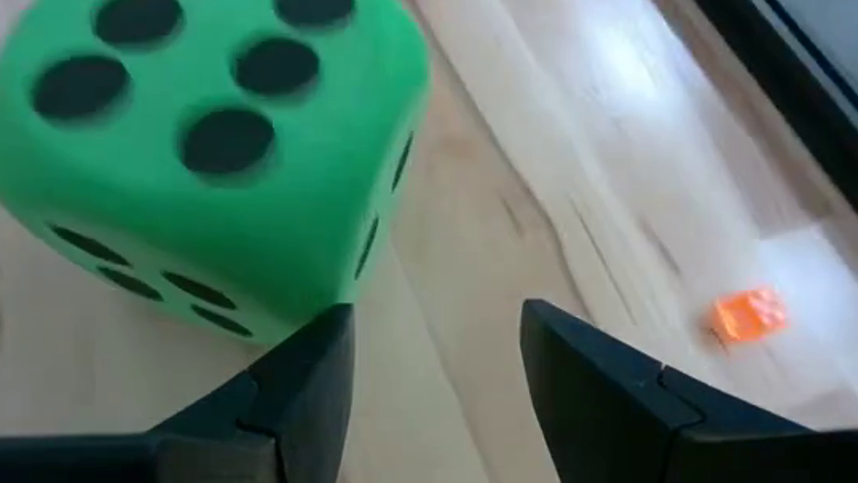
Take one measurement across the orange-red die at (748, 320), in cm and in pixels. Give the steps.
Real span: about 1.7 cm
Opposite edges: (742, 291), (753, 340)
Apparent span = sqrt((753 - 742)^2 + (340 - 291)^2) = 50 px
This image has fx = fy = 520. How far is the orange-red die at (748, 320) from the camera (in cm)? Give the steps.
Depth = focal length * real span / apparent span = 520 * 1.7 / 50 = 17.7 cm
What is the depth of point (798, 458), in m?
0.042
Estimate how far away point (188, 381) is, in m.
0.149
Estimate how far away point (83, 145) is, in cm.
8.8
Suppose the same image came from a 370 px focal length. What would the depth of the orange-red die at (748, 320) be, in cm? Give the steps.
Depth = focal length * real span / apparent span = 370 * 1.7 / 50 = 12.6 cm
